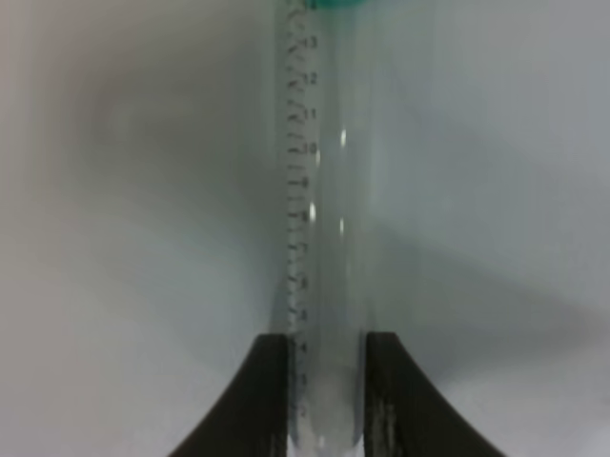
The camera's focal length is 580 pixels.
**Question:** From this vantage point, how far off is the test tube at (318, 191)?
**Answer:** 12.8 cm.

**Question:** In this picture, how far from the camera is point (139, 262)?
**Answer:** 13.1 cm.

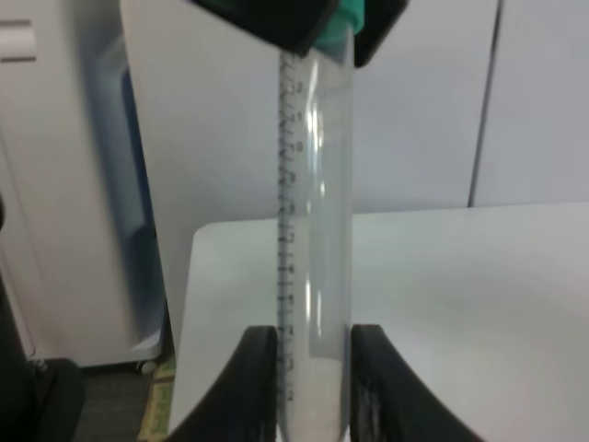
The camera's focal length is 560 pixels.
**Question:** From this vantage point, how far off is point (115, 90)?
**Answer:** 98.4 cm.

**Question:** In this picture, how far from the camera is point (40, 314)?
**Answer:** 107.9 cm.

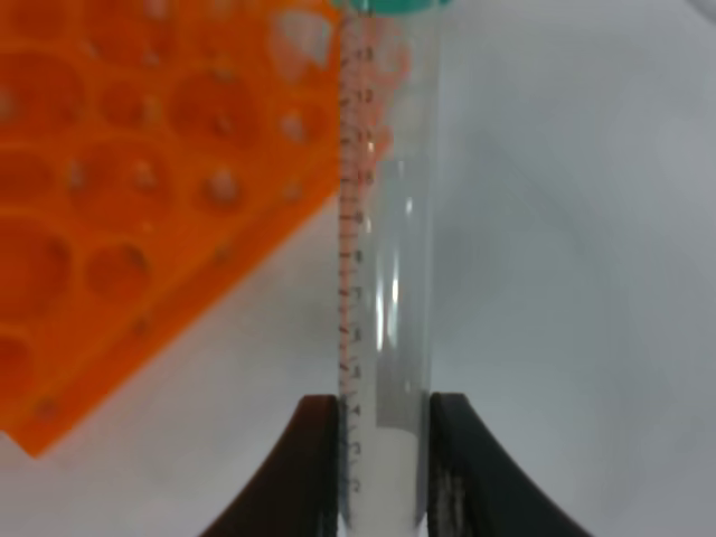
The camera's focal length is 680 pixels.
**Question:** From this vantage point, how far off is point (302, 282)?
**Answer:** 25.1 cm.

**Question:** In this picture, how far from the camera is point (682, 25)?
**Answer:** 34.8 cm.

